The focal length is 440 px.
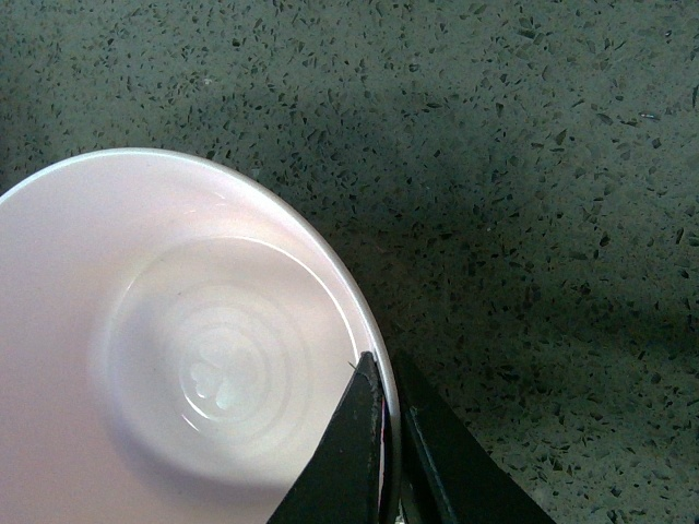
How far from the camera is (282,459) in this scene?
12.8cm

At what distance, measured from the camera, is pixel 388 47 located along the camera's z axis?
130mm

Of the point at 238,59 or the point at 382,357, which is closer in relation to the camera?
the point at 382,357

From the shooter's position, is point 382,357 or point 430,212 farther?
point 430,212

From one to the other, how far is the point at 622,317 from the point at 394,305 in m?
0.06

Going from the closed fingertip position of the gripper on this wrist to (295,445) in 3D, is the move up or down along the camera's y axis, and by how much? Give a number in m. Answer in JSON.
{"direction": "down", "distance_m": 0.030}

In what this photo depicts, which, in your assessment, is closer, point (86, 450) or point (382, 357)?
point (382, 357)

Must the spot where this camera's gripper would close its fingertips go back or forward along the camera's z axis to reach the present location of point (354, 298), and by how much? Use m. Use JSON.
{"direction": "back", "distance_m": 0.021}

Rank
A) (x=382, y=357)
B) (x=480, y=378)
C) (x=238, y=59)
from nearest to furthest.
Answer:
(x=382, y=357)
(x=480, y=378)
(x=238, y=59)

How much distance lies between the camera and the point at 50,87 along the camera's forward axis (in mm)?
165

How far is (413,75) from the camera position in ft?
0.42

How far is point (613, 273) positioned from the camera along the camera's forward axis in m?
0.11

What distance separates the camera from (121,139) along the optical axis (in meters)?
0.15

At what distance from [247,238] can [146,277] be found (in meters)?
0.04

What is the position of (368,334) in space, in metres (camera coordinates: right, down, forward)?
(0.003, 0.013, 0.081)

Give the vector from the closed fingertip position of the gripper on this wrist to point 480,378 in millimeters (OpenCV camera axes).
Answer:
(27, 8, 17)

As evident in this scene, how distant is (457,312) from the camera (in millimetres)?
120

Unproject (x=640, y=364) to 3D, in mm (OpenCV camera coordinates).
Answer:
(73, 24, 108)

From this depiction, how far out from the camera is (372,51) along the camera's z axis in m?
0.13

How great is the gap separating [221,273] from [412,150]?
0.222 ft

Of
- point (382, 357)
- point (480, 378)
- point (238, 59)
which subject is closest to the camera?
point (382, 357)

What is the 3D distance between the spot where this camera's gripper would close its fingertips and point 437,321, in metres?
0.03

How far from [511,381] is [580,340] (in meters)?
0.02

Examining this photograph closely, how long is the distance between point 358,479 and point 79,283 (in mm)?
112

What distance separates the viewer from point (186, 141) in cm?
14.5

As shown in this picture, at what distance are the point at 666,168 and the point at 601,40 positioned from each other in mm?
38

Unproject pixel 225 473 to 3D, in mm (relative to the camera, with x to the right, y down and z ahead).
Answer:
(-38, 63, 133)
